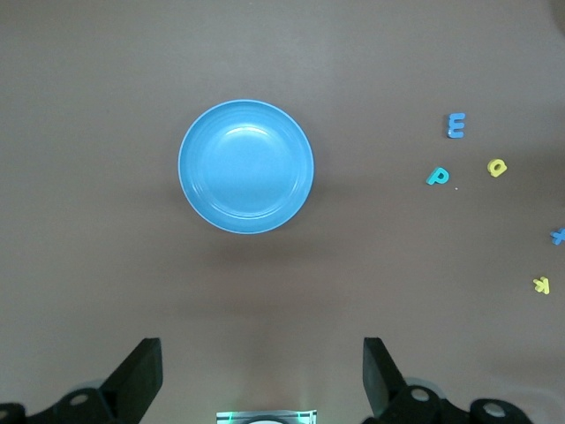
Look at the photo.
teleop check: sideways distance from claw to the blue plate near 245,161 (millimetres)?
50 to the left
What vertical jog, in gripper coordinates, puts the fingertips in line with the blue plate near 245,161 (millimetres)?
113 up
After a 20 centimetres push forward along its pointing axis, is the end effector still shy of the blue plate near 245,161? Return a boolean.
True
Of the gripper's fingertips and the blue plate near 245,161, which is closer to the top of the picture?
The blue plate near 245,161
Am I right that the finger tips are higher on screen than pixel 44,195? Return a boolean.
False
